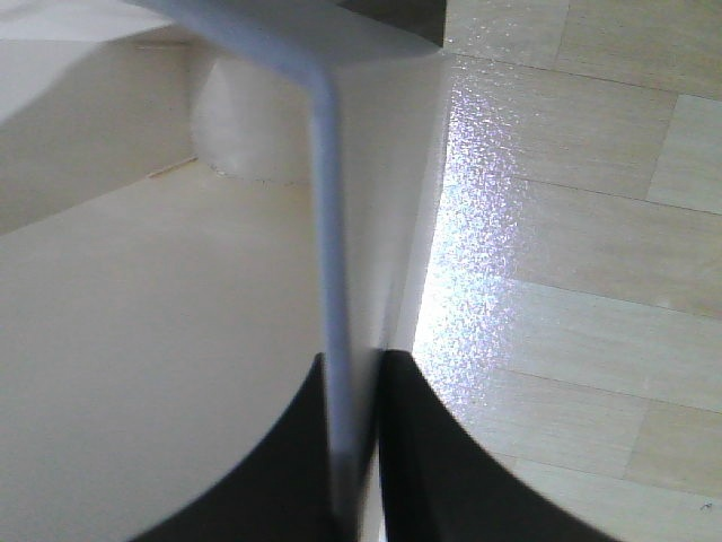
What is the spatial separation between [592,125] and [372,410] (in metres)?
0.630

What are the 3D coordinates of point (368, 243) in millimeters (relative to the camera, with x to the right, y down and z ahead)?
(1, -2, 87)

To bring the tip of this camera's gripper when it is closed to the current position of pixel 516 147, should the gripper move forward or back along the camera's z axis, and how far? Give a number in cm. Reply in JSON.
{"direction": "forward", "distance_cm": 54.6}

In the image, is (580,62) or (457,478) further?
(580,62)

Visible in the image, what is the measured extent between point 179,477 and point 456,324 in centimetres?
58.9

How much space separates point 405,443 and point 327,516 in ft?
0.070

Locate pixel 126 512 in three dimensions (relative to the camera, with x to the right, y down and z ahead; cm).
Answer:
(-6.2, 6.9, 15.0)

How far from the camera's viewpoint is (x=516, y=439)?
757mm

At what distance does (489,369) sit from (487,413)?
64 mm

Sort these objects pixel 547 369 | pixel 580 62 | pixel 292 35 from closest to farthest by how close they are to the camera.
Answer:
pixel 292 35 → pixel 580 62 → pixel 547 369

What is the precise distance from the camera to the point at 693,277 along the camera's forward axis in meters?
0.685

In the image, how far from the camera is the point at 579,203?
676mm

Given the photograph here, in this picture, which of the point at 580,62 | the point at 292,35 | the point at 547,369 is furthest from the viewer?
the point at 547,369

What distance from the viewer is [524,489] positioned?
70 millimetres

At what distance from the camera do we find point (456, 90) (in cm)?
65.7

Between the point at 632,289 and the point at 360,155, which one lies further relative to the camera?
the point at 632,289

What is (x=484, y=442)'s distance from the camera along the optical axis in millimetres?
763

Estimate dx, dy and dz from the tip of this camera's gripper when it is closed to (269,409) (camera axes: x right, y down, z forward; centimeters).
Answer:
(-3.1, 2.2, 6.9)

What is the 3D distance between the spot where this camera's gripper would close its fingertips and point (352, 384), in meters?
0.024

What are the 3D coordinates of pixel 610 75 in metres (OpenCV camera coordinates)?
(0.282, -0.203, 0.638)

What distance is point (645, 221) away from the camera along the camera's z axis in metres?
0.674

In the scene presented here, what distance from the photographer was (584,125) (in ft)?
2.145

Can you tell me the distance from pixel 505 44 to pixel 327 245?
64.1 cm

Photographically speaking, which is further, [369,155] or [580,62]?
[580,62]

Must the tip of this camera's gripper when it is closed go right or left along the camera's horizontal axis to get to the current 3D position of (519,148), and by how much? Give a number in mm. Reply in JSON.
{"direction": "right", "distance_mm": 187}

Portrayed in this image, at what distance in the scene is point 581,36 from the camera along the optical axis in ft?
2.069

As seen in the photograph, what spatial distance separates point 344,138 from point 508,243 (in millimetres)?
658
